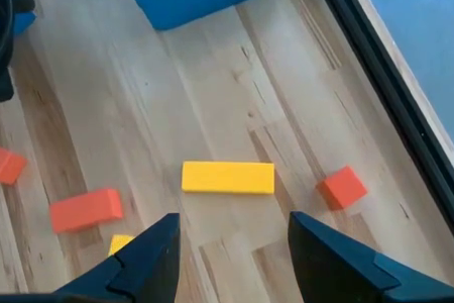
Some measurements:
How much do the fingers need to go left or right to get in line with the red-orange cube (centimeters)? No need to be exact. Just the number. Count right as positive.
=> +11
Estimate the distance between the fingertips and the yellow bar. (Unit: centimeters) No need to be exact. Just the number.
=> 21
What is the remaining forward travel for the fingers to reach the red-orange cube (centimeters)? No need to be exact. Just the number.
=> 18
